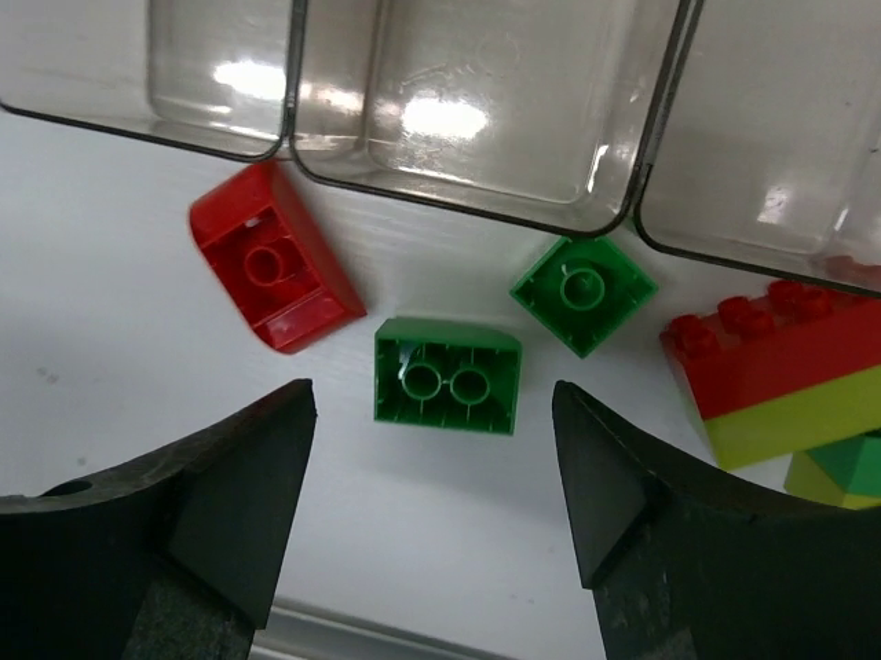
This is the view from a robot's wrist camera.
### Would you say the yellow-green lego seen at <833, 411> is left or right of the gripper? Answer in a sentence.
The yellow-green lego seen at <833, 411> lies to the gripper's right.

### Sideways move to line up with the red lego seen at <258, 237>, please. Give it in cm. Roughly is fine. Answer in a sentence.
Relative to the jaws, the side-to-side position of the red lego seen at <258, 237> is 6 centimetres to the left.

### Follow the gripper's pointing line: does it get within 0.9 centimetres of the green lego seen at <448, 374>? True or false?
False.

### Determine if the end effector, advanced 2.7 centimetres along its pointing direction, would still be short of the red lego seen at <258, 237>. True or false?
True.

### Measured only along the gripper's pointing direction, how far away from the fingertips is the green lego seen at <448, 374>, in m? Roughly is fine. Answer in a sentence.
The approach-axis offset between the TCP and the green lego seen at <448, 374> is 0.02 metres.

